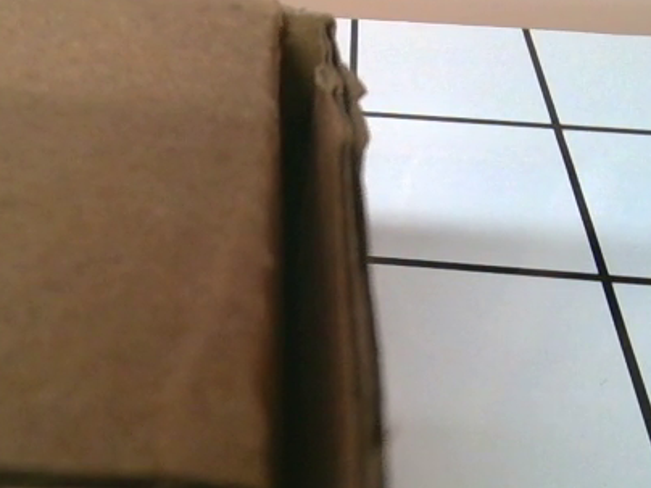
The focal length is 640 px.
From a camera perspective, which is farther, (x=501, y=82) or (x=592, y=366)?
(x=501, y=82)

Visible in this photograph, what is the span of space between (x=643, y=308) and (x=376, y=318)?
0.10 m

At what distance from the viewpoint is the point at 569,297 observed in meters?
0.25

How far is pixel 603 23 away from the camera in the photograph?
1.342ft

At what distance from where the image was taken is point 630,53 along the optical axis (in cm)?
38.4

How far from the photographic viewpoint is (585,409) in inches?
8.48

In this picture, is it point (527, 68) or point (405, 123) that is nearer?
point (405, 123)

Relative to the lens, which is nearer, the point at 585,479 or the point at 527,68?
the point at 585,479

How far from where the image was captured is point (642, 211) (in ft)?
0.95

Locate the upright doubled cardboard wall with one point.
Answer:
(316, 314)

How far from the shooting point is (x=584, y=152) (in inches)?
12.46

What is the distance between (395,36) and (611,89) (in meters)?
0.12

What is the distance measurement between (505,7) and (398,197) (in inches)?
7.20

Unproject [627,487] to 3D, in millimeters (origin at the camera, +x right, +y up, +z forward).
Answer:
(92, -74, 196)

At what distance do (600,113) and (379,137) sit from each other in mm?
115

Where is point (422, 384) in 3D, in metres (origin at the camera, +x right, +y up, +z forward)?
(0.033, -0.048, 0.217)

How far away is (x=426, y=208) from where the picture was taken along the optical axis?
281 millimetres

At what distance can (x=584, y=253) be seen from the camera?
0.27m
